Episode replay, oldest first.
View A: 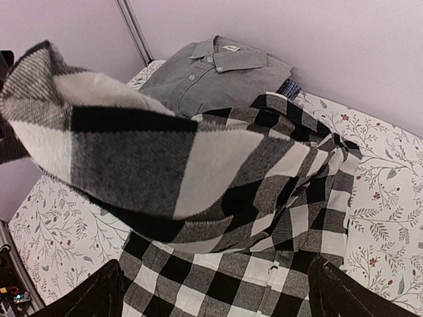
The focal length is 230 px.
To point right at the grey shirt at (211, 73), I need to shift 0.0 inches to the left and 2.3 inches up.
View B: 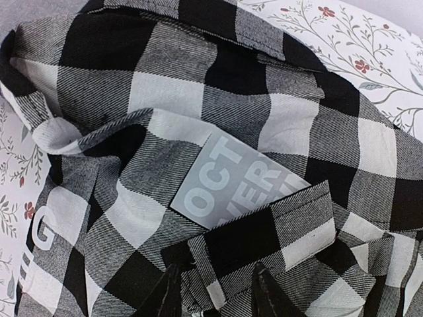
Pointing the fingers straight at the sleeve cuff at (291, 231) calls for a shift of 1.7 inches to the right and 0.0 inches up.
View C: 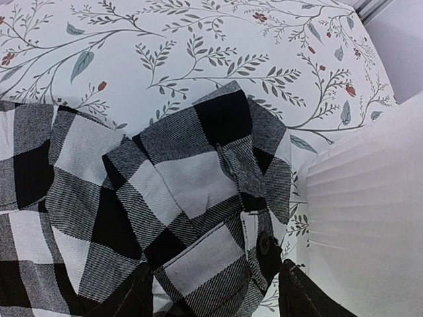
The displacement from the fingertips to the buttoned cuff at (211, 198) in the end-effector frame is 0.1 inches to the left, 0.3 inches up and 2.0 inches forward.
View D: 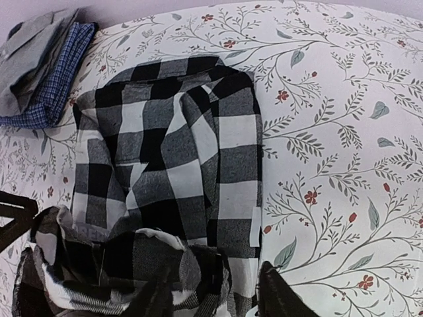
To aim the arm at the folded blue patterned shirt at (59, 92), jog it 9.6 inches to the left and 2.2 inches up.
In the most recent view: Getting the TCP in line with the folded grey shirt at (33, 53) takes 11.4 inches to the left and 5.1 inches up.
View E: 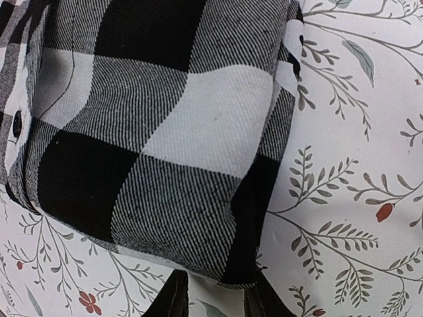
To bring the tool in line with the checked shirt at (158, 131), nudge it left.
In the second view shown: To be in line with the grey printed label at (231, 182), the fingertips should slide 0.4 inches to the right.
